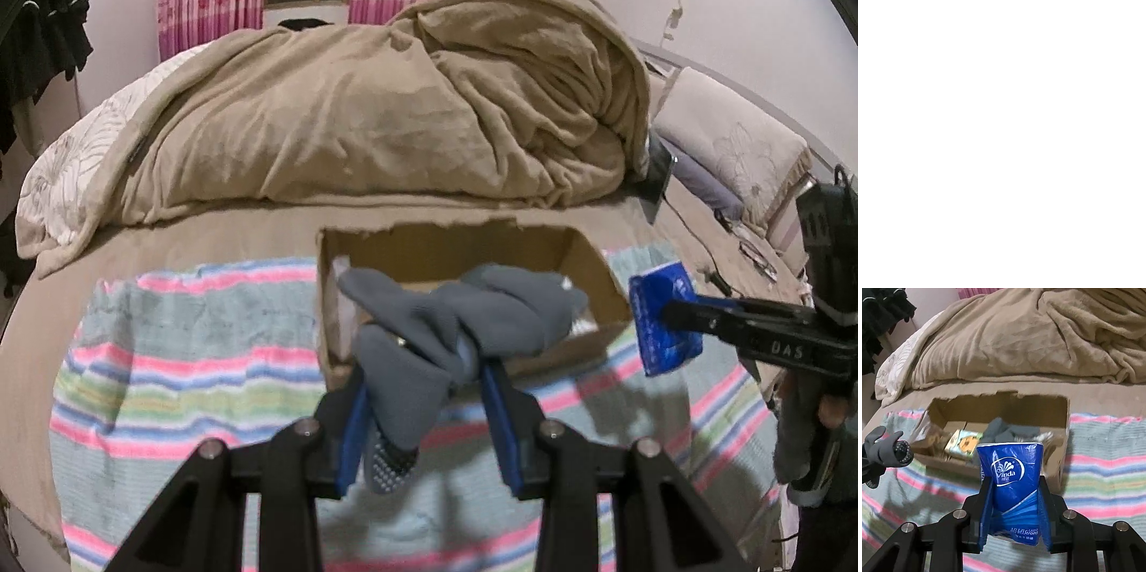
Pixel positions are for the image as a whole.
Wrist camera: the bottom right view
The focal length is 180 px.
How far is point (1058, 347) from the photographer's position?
358mm

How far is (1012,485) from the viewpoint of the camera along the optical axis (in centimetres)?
10.5

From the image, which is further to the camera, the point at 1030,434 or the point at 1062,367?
the point at 1062,367

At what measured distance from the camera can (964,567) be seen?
0.636 feet

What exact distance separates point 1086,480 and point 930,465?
260 mm

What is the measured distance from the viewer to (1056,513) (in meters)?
0.075

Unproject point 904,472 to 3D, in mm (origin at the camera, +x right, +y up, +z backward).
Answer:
(-203, -85, -308)

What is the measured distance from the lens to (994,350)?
1.388 feet

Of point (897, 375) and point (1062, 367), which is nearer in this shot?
point (1062, 367)

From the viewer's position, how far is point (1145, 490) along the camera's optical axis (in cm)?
16.7

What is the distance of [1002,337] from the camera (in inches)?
15.81

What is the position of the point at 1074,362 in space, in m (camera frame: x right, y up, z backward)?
(0.160, 0.154, -0.357)

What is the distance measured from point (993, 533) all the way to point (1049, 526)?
55 millimetres

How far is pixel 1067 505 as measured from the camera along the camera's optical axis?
195 mm

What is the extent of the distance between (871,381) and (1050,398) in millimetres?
1952

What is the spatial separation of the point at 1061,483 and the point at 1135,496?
0.105m

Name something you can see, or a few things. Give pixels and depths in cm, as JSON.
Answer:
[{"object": "box", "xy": [1056, 414], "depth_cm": 25.8}, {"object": "small printed packet", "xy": [964, 443], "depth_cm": 28.5}, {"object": "socks", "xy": [885, 448], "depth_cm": 16.4}, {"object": "blue Vinda tissue pack", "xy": [1011, 476], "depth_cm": 10.6}, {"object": "striped blanket", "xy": [1131, 465], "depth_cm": 20.3}]

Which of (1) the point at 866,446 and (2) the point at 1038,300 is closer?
(1) the point at 866,446
